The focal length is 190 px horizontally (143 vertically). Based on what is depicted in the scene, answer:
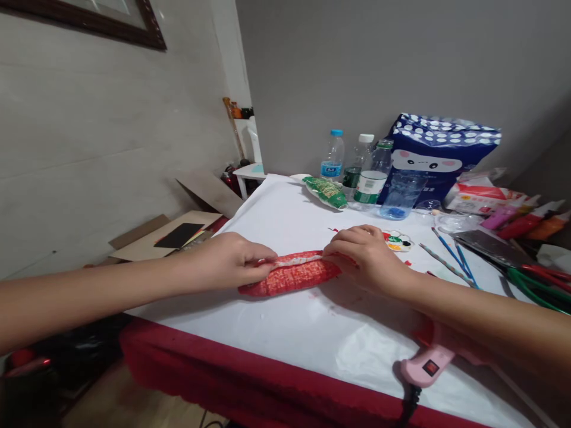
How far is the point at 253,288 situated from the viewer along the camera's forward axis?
0.830 feet

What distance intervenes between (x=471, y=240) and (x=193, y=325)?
56.0 cm

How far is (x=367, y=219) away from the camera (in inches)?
18.00

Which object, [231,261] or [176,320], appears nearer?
[231,261]

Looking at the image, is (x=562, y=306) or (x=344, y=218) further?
(x=344, y=218)

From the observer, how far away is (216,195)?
74.11 inches

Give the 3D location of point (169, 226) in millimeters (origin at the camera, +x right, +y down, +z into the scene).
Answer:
(-891, 132, 1583)

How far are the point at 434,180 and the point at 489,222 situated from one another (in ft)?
0.626

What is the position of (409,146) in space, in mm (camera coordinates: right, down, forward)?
(279, -202, 386)

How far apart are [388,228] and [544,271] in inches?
10.30

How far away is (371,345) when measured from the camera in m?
0.213

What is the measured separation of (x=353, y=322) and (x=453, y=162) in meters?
0.471

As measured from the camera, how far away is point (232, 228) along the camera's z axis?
0.462 metres

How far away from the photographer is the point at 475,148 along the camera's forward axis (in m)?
0.343

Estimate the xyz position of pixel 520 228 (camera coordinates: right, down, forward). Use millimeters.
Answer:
(516, 43, 347)

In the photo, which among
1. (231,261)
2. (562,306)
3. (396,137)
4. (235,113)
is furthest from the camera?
(235,113)

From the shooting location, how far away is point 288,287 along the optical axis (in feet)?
0.850

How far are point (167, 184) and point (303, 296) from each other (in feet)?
5.631

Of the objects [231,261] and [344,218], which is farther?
[344,218]

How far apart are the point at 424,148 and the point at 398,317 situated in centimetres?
42.9

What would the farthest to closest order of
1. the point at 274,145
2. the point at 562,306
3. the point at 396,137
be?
the point at 274,145 → the point at 396,137 → the point at 562,306

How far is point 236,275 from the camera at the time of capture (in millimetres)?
199

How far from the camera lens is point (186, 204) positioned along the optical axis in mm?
1708
